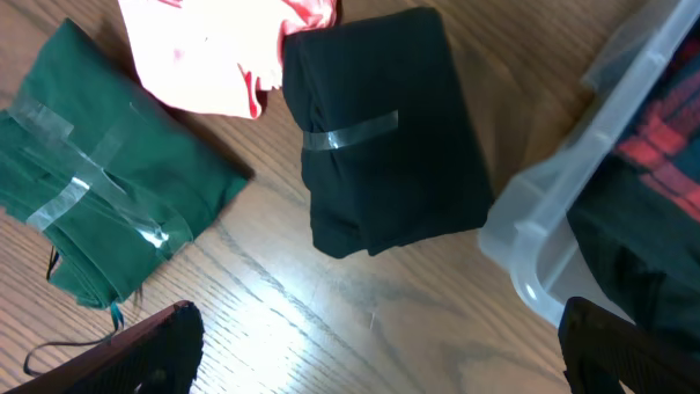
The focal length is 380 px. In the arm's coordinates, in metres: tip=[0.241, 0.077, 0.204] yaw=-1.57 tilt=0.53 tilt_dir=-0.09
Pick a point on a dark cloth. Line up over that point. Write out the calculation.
Dark cloth: at (399, 187)
Spot straight below the gripper: (357, 249)
Offset right in the picture ≈ 0.029 m
Offset up in the picture ≈ 0.046 m
Picture right, in the arm's axes = (cos(yaw), sin(yaw)) = (cos(-1.57), sin(-1.57)) = (0.001, -1.000)
Picture up, in the arm's axes = (-sin(yaw), cos(yaw)) = (1.000, 0.001)
Move = offset right × picture right + offset up × picture up = 0.029 × (0.001, -1.000) + 0.046 × (1.000, 0.001) = (0.046, -0.029) m
Target = tip + move = (0.241, 0.077) + (0.046, -0.029) = (0.287, 0.048) m
Distance to move = √(0.046² + (-0.029)²) = 0.054 m
Already lined up (within 0.02 m)? 0.054 ≥ 0.02, so no
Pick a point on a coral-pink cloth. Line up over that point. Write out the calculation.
Coral-pink cloth: at (206, 34)
Spot straight below the gripper: (357, 249)
Offset right in the picture ≈ -0.118 m
Offset up in the picture ≈ 0.162 m
Picture right, in the arm's axes = (cos(yaw), sin(yaw)) = (cos(-1.57), sin(-1.57)) = (0.001, -1.000)
Picture up, in the arm's axes = (-sin(yaw), cos(yaw)) = (1.000, 0.001)
Move = offset right × picture right + offset up × picture up = -0.118 × (0.001, -1.000) + 0.162 × (1.000, 0.001) = (0.162, 0.118) m
Target = tip + move = (0.241, 0.077) + (0.162, 0.118) = (0.403, 0.195) m
Distance to move = √(0.162² + 0.118²) = 0.200 m
Already lined up (within 0.02 m)? 0.200 ≥ 0.02, so no
